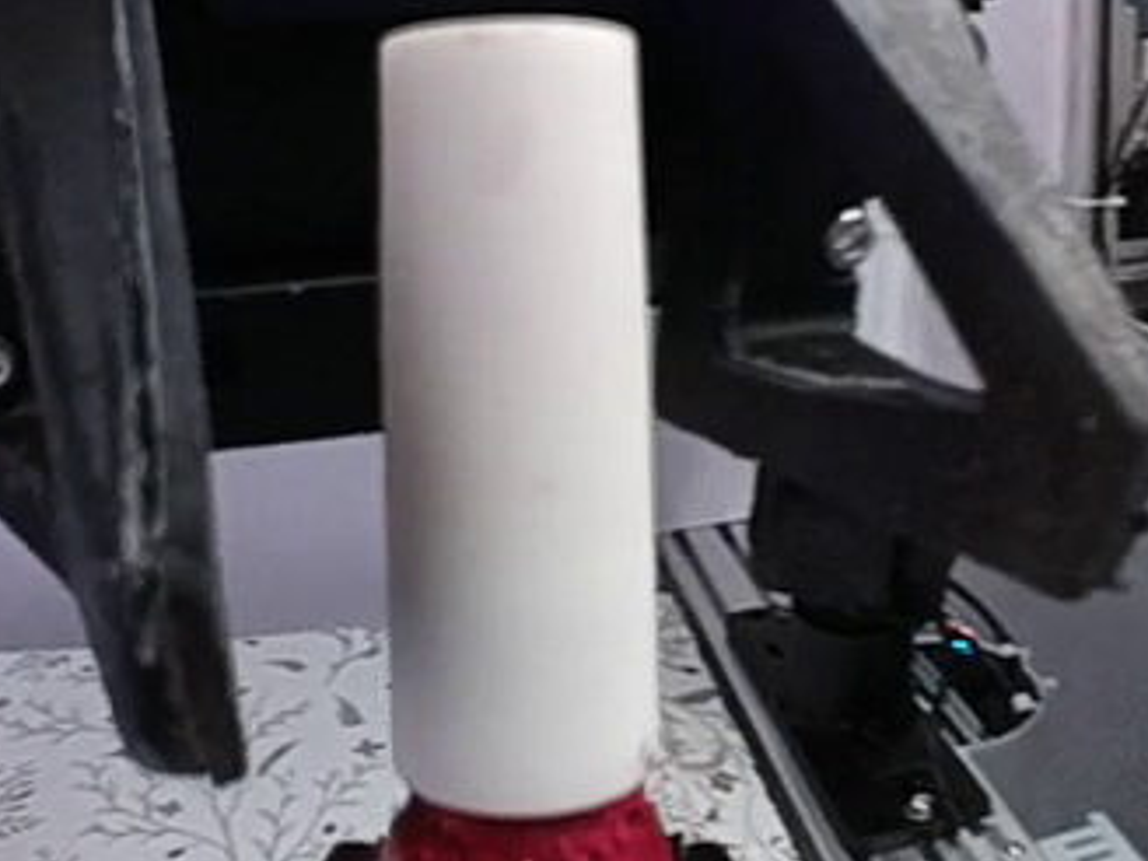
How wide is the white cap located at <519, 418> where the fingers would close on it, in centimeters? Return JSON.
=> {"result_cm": 1.4}
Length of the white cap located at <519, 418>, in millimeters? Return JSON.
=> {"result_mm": 44}
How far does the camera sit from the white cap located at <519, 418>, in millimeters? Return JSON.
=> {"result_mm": 62}
